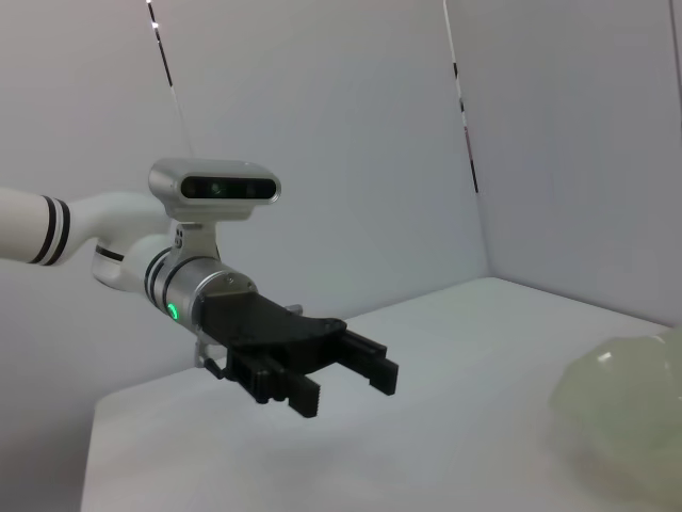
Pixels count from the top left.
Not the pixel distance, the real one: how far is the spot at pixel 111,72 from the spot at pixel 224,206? 45.5 centimetres.
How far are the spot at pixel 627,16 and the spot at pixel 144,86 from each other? 56.5 centimetres.
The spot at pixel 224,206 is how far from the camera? 45.9 centimetres.
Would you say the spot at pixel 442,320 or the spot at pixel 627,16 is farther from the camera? The spot at pixel 442,320.
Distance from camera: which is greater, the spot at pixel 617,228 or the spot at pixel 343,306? The spot at pixel 343,306.
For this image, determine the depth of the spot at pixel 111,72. 81.3 centimetres.
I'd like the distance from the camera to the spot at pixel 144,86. 82.9 centimetres.
